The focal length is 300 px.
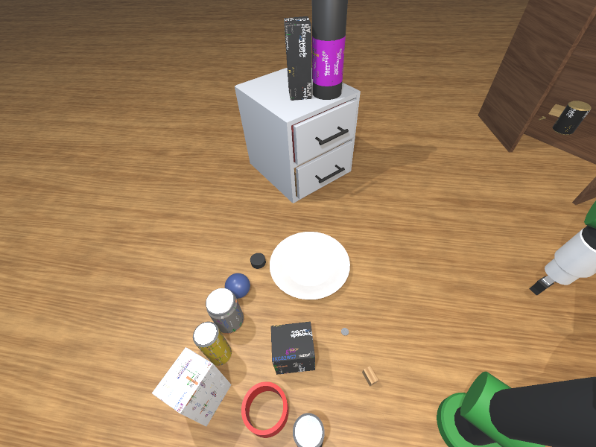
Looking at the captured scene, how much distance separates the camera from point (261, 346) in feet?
2.346

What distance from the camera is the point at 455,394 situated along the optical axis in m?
0.603

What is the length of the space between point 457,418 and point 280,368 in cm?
35.4

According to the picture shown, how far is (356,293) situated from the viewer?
2.606ft

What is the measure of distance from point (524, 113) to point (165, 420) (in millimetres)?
1436

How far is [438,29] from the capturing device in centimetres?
211.8

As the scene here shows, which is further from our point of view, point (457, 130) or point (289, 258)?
point (457, 130)

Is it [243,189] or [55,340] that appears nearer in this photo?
[55,340]

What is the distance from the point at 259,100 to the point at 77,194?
79.0 centimetres

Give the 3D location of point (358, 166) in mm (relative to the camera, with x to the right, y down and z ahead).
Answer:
(235, -221, 1146)

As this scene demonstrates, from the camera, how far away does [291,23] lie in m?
0.745

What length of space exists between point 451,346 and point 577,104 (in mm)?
1125

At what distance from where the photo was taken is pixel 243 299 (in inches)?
31.42

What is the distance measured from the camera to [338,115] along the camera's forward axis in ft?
2.901

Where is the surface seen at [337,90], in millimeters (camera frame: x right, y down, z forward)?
(113, -386, 858)

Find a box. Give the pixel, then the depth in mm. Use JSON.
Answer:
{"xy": [299, 56], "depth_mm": 788}

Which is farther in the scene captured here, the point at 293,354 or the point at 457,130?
the point at 457,130

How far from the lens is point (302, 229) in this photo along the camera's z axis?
0.951 metres

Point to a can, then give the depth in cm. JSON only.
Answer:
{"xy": [308, 430], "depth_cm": 49.0}

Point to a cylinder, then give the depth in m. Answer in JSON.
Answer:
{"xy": [258, 261], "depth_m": 0.852}
